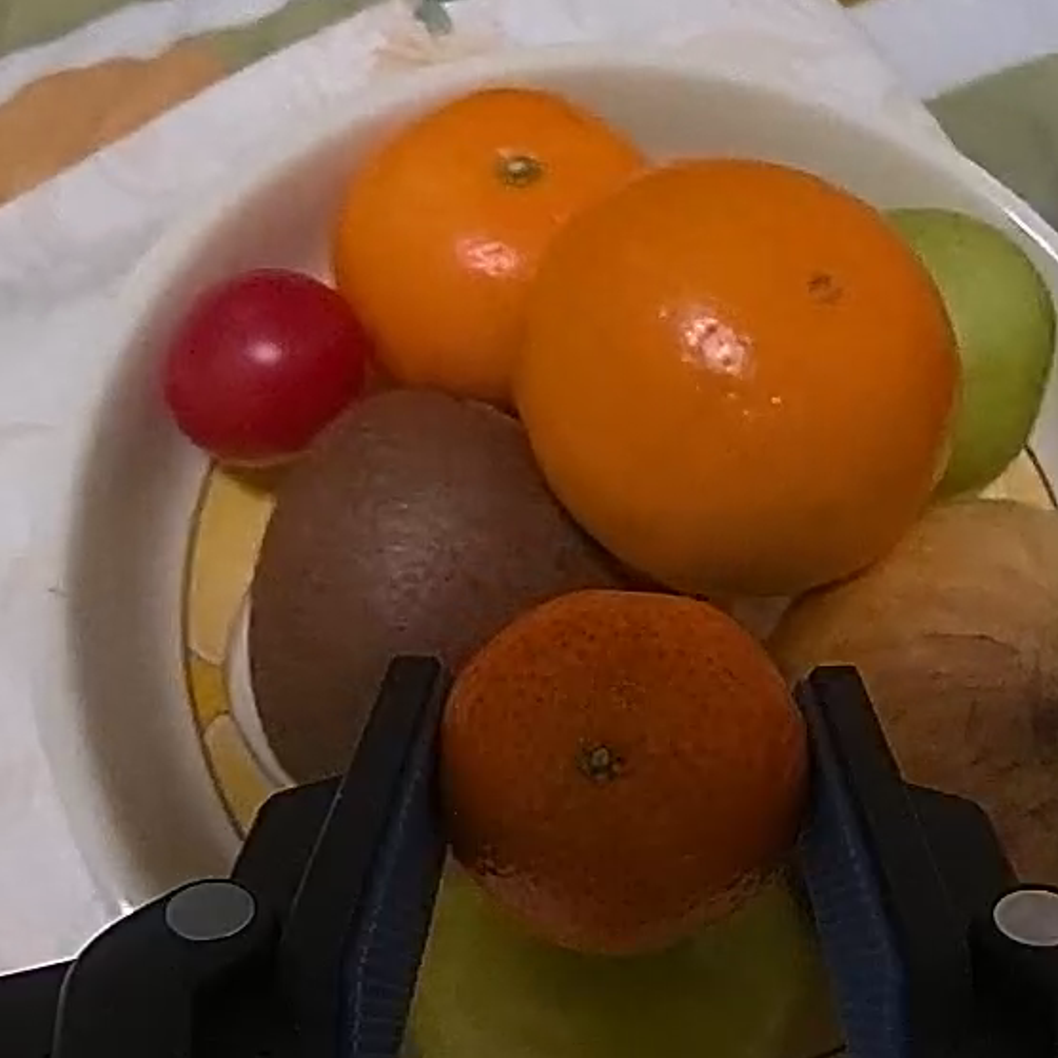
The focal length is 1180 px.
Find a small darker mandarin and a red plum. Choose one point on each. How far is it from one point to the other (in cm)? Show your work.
Small darker mandarin: pixel (623, 765), depth ~ 9.6 cm
Red plum: pixel (261, 360), depth ~ 16.6 cm
Offset in the image plane ~ 6.5 cm
Depth offset = 16.6 - 9.6 = 7.0 cm
Straight-line distance = sqrt(offset in the image plane**2 + depth offset**2) = sqrt(6.5**2 + 7.0**2) = 9.6 cm
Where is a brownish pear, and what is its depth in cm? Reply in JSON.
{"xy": [1038, 699], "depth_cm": 13.4}
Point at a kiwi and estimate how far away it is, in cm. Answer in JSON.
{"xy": [394, 566], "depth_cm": 15.0}
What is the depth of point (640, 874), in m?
0.096
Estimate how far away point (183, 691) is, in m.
0.169
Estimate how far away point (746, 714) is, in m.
0.102
